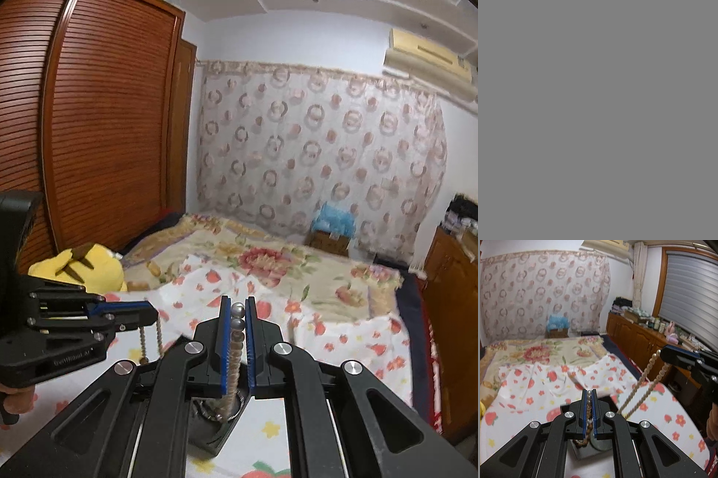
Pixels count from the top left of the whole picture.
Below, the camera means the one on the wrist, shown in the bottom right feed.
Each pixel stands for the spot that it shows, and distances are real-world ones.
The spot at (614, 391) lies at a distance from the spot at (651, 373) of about 1.1 m.
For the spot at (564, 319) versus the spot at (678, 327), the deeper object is the spot at (564, 319).
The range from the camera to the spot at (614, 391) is 0.6 m.
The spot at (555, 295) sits 1.5 m from the camera.
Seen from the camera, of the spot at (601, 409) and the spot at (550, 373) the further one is the spot at (550, 373).
